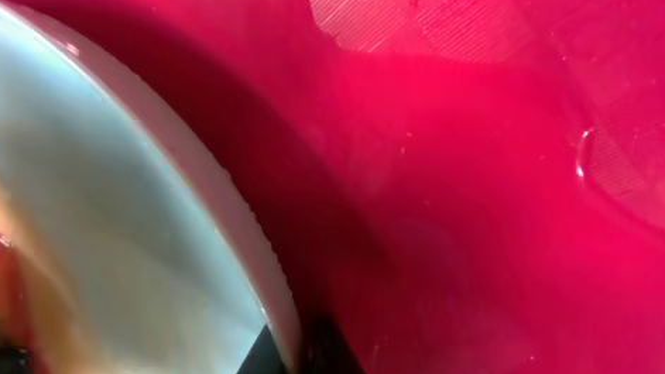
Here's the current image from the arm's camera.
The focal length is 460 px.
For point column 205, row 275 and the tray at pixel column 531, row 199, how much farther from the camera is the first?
Approx. 1.2 in
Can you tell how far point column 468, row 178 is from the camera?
Approx. 3.0 in
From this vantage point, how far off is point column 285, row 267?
Approx. 3.8 in
